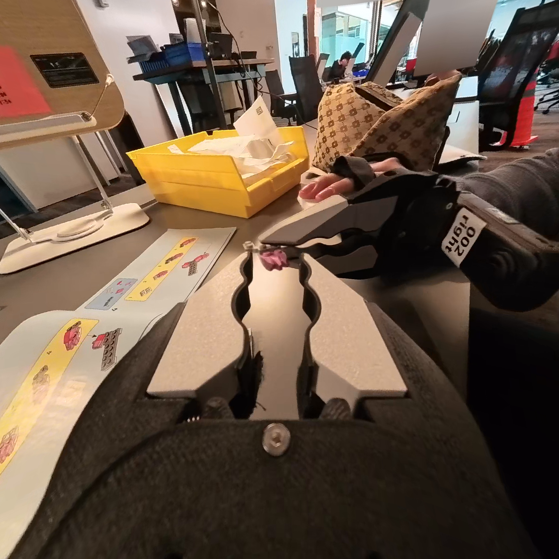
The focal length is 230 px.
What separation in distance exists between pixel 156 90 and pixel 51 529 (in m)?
6.006

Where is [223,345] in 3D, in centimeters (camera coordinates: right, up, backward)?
(-1.8, -2.1, -7.6)

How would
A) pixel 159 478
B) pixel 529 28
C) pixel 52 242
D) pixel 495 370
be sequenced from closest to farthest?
pixel 159 478
pixel 495 370
pixel 52 242
pixel 529 28

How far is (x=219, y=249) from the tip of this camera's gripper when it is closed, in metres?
0.202

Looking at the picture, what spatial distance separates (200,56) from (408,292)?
7.964 feet

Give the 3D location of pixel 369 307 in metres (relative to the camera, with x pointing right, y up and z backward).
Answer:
(0.036, -0.011, -0.092)

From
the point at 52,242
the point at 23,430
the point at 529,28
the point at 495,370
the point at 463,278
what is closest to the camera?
the point at 23,430

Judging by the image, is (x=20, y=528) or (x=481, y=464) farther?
(x=20, y=528)

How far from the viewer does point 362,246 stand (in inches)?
7.32

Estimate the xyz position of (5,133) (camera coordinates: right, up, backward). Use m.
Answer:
(-0.371, 0.198, -0.317)

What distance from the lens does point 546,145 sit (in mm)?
2424

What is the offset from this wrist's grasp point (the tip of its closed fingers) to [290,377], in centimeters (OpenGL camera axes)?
(0.8, -8.9, -2.5)

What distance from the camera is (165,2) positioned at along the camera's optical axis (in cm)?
413.6

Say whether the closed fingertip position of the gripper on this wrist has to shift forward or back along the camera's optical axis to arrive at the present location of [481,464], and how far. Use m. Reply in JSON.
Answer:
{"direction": "back", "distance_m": 0.102}

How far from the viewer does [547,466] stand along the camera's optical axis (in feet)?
0.512

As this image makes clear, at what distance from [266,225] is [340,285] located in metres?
0.286

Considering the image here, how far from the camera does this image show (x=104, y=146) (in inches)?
142.03

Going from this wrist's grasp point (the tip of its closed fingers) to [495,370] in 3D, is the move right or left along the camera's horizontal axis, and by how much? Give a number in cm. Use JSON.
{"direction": "right", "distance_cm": 23.6}

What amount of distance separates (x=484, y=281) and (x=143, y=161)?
1.759 ft

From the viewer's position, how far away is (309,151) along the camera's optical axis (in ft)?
2.446

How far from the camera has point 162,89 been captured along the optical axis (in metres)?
4.354

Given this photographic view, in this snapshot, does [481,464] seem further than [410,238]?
No

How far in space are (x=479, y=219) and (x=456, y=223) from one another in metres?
0.022

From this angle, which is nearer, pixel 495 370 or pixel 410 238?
pixel 410 238

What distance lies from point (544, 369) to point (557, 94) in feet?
20.585

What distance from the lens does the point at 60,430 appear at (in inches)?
6.35

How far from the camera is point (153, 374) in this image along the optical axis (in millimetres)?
67
